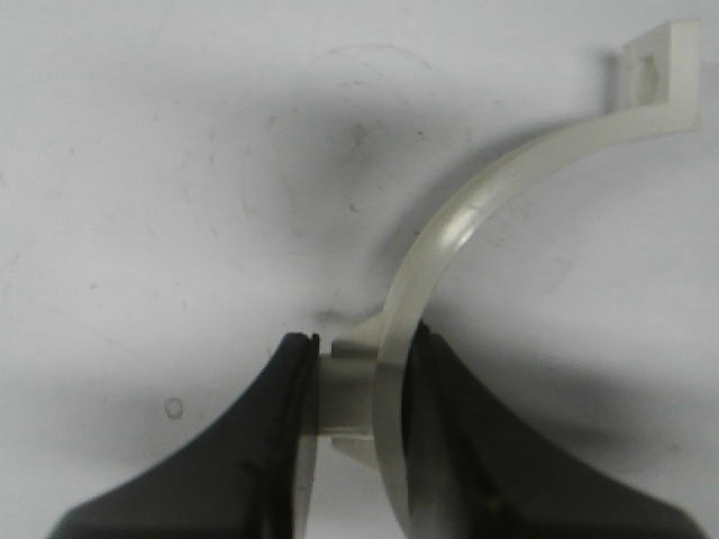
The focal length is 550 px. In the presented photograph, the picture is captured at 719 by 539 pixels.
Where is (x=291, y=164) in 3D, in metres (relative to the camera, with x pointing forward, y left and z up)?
(0.133, 0.017, 0.019)

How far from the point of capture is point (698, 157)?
0.133 metres

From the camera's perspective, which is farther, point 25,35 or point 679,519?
point 25,35

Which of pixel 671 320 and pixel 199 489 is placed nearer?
pixel 199 489

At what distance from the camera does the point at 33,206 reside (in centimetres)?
13.4

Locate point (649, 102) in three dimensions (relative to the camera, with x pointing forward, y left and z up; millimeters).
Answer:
(119, -62, 30)

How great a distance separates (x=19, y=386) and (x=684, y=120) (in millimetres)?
165

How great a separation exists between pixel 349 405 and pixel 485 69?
0.275 ft

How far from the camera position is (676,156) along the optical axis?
13.3 cm

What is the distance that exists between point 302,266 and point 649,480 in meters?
0.105

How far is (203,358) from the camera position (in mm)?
138

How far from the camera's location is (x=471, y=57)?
0.130 metres

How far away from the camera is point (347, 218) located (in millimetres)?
134

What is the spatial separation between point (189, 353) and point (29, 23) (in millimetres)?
86

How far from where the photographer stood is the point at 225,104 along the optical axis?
0.131m

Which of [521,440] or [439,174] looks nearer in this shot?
[521,440]

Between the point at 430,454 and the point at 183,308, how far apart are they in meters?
0.073

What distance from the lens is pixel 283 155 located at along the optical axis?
133mm

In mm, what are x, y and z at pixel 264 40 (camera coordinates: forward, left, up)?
(130, 22, 48)

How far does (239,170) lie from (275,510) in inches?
3.32

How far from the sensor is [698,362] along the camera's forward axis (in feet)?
0.457
